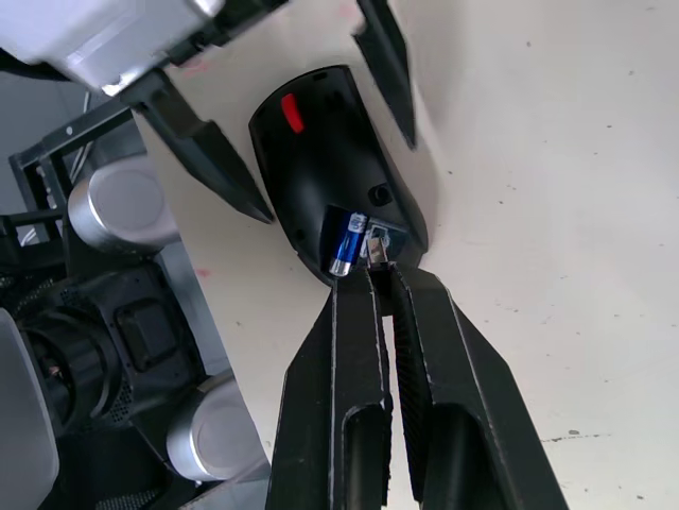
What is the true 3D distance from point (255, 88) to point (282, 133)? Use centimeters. 3.8
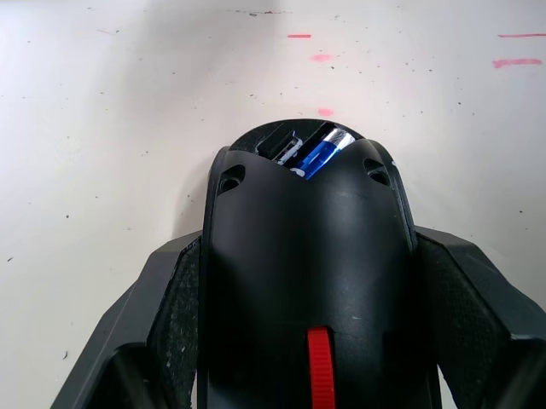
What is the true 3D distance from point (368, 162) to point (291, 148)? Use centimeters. 2.4
